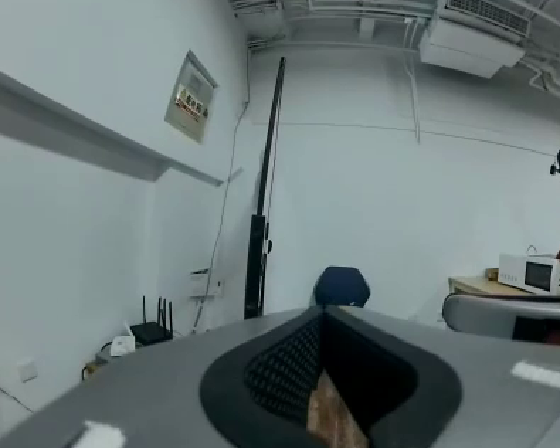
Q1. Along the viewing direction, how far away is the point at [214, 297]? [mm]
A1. 1961 millimeters from the camera.

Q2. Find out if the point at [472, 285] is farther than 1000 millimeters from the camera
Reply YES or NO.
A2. YES

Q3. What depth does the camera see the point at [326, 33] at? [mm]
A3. Looks like 1819 millimeters.

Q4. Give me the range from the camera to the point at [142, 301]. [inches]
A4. It's roughly 52.0 inches from the lens.

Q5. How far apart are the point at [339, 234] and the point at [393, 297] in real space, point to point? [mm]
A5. ~762 millimeters

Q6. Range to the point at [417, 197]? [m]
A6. About 1.664 meters from the camera.

